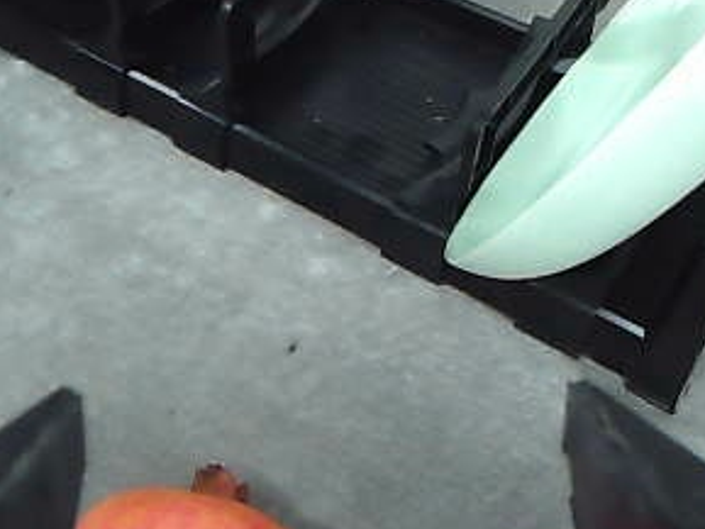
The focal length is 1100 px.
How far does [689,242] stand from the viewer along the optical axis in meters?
0.332

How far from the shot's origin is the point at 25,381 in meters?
0.353

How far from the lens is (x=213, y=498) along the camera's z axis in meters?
0.273

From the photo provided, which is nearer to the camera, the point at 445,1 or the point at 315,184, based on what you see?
the point at 315,184

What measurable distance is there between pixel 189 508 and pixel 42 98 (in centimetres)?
21.6

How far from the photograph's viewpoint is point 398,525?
1.079 feet

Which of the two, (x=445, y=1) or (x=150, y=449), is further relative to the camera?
(x=445, y=1)

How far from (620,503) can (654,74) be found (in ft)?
0.823

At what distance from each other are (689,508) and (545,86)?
0.280 m

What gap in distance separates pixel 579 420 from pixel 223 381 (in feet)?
0.795

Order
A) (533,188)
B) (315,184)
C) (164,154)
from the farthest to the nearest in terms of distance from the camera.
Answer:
1. (164,154)
2. (315,184)
3. (533,188)

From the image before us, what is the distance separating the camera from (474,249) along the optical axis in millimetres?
287

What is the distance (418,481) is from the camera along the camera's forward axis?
1.103 ft

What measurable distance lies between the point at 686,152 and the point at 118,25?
0.221 metres

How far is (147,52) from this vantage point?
0.408 m

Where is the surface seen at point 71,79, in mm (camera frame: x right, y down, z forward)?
(-109, -72, 421)

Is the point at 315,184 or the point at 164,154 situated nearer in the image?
the point at 315,184

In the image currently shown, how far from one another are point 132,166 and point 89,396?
0.093 metres

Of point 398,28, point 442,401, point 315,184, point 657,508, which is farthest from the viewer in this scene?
point 398,28

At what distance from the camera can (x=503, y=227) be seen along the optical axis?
0.265m

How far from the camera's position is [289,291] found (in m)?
0.374

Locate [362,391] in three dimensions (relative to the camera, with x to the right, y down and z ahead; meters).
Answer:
(0.003, 0.040, 0.353)

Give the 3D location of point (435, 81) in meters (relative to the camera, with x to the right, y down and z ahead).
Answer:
(0.032, -0.071, 0.423)
